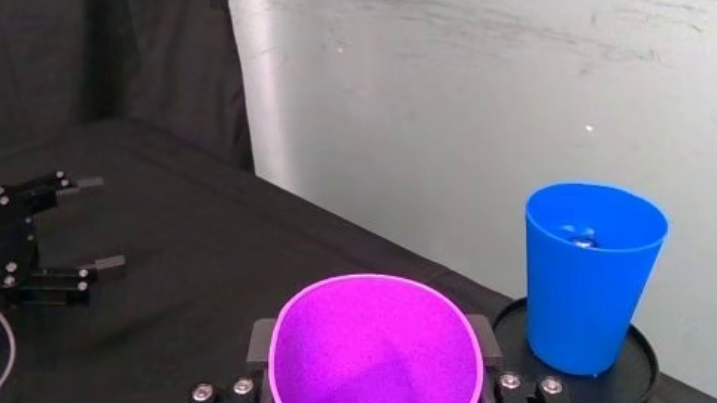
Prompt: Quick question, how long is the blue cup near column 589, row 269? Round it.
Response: 0.10m

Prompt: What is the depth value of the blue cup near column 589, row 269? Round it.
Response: 0.26m

